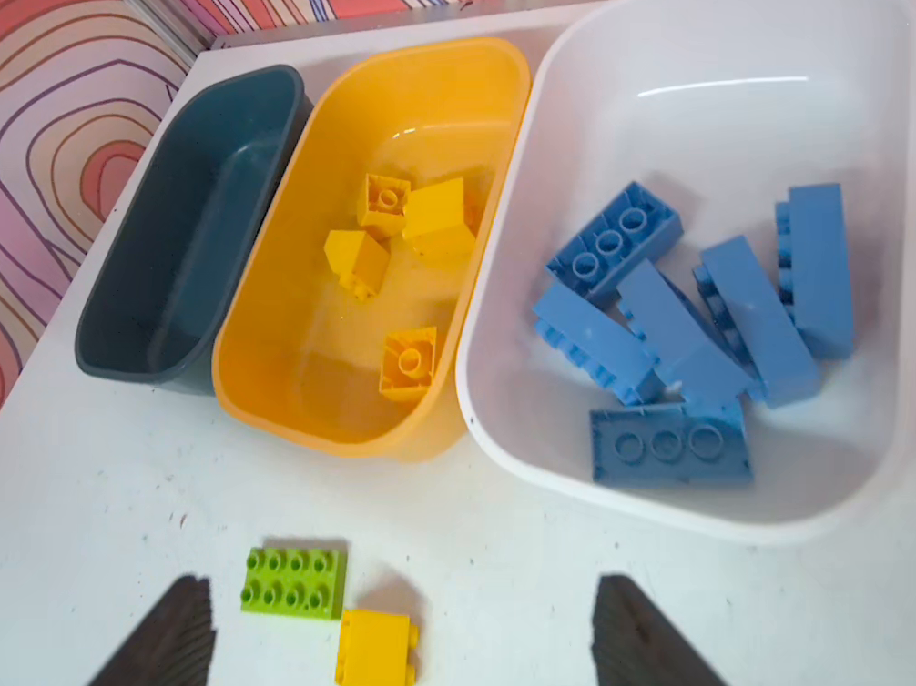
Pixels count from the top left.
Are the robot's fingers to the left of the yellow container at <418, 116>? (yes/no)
Yes.
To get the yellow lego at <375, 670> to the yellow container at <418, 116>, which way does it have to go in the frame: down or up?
up
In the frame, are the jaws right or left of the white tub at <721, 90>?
left
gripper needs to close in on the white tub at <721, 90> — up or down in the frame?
up
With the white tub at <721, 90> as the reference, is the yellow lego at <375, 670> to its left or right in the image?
left
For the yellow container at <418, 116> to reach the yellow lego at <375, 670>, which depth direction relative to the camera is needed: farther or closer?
closer
